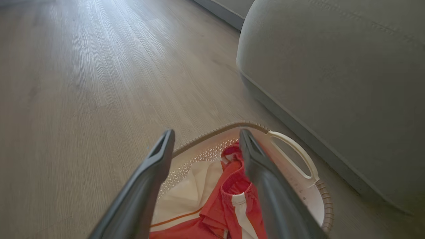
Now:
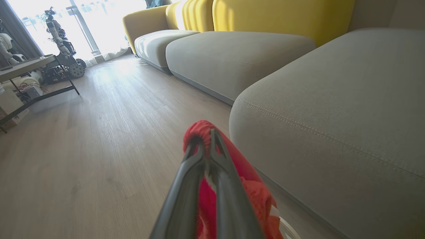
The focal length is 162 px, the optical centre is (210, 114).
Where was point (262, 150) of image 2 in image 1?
[284, 65]
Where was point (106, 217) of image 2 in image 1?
[68, 123]
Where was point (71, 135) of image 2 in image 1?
[36, 34]
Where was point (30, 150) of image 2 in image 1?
out of view
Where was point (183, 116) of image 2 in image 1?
[178, 33]
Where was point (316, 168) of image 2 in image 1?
[368, 86]
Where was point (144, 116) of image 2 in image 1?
[129, 26]
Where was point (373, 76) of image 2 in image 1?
out of view
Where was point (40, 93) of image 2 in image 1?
out of view
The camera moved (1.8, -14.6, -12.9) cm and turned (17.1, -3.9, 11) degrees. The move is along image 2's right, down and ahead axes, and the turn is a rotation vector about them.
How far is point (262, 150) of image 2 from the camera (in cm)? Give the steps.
In image 1: (284, 65)
Lens distortion: small
With the camera's turn undone = (284, 65) rotated by (-17.1, 3.9, -11) degrees = (287, 100)
Disparity in y = 100 - 150 = -50 px
Pixels from centre = 100 - 114 = -14 px
Depth = (focal length × move down - pixels from centre × move ahead) / disparity = (162 × (-14.6) - (-14) × (-12.9)) / (-50) = (-2365.2 - 180.6) / (-50) = -2545.8 / (-50) = 50.9 cm
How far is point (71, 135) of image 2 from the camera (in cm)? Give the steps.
In image 1: (36, 34)
Lens distortion: too large to triangulate
Estimated depth ≈ 118.9 cm
